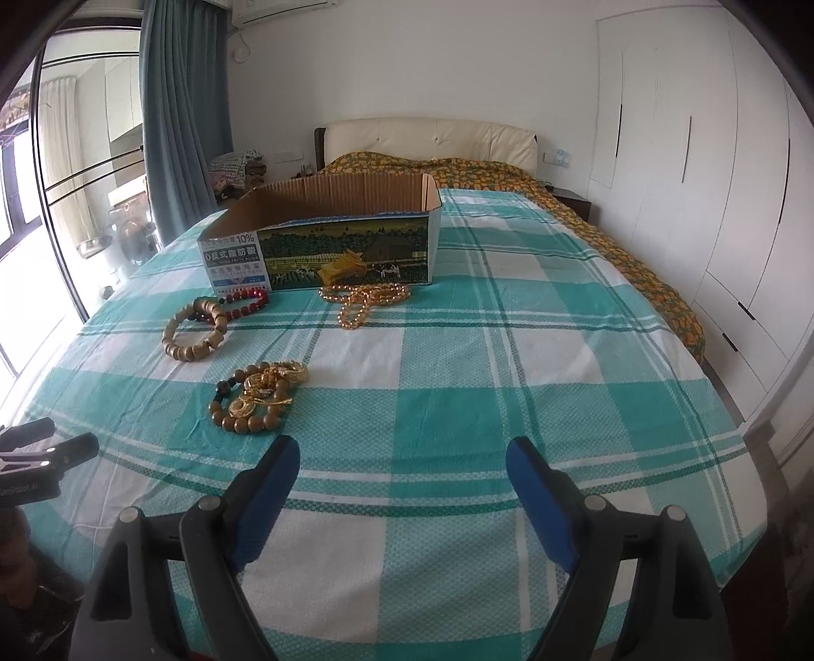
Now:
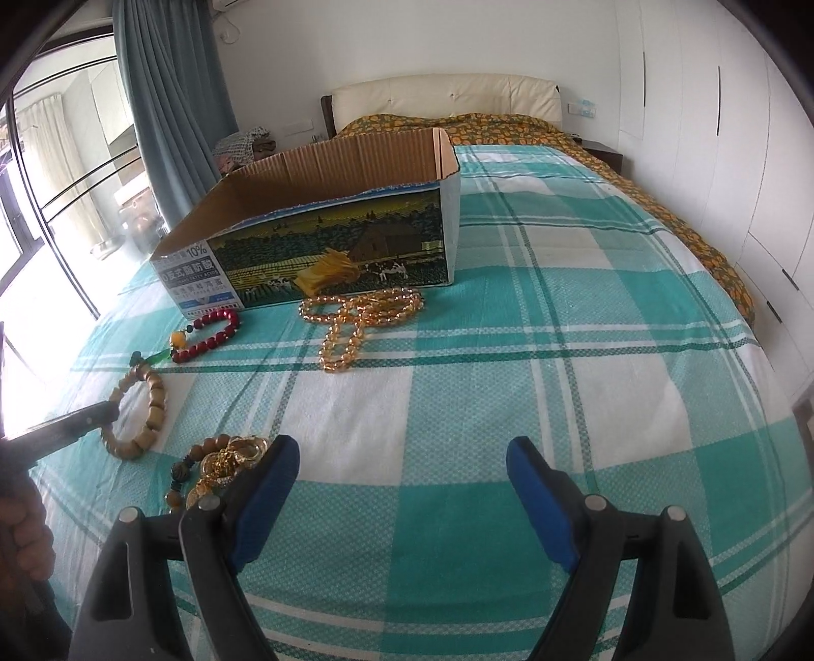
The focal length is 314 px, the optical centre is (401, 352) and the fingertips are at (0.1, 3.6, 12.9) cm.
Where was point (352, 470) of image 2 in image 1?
[364, 381]
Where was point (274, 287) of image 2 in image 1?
[300, 274]
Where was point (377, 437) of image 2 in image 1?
[382, 363]
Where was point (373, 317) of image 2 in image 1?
[376, 299]
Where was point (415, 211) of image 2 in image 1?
[410, 230]
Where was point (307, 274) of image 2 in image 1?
[328, 267]
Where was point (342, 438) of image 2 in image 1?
[357, 363]
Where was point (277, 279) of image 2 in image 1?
[304, 269]
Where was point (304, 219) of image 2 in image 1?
[335, 227]
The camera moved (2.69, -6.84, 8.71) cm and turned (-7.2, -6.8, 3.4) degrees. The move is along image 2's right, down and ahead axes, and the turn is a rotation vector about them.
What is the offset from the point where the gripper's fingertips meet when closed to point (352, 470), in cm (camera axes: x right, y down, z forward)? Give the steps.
Same point in image 1: (364, 381)
Lens distortion: small
Without the rotation = (364, 381) rotated by (7.2, 6.8, -3.4) degrees = (402, 342)
Disparity in y = 342 - 470 = -128 px
Pixels from centre = 342 - 352 = -10 px
Depth = (focal length × move down - pixels from centre × move ahead) / disparity = (314 × (-6.84) - (-10) × 8.71) / (-128) = (-2147.76 - (-87.1)) / (-128) = -2060.66 / (-128) = 16.1 cm
Right of the camera ≈ -2.7 cm
Down from the camera ≈ 6.4 cm
Offset = (right, down, depth) - fingertips = (-2.7, 6.4, 16.1) - (0.1, 3.6, 12.9) = (-2.8, 2.8, 3.2) cm
If I closed now, would that point be between the fingertips? no
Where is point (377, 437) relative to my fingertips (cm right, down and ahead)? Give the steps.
Same point in image 1: (382, 363)
Lens distortion: small
Without the rotation = (382, 363) rotated by (7.2, 6.8, -3.4) degrees = (419, 323)
Disparity in y = 323 - 437 = -114 px
Pixels from centre = 323 - 352 = -29 px
Depth = (focal length × move down - pixels from centre × move ahead) / disparity = (314 × (-6.84) - (-29) × 8.71) / (-114) = (-2147.76 - (-252.59)) / (-114) = -1895.17 / (-114) = 16.6 cm
Right of the camera ≈ -1.3 cm
Down from the camera ≈ 4.7 cm
Offset = (right, down, depth) - fingertips = (-1.3, 4.7, 16.6) - (0.1, 3.6, 12.9) = (-1.4, 1.1, 3.7) cm
If I closed now, would that point be between the fingertips? no
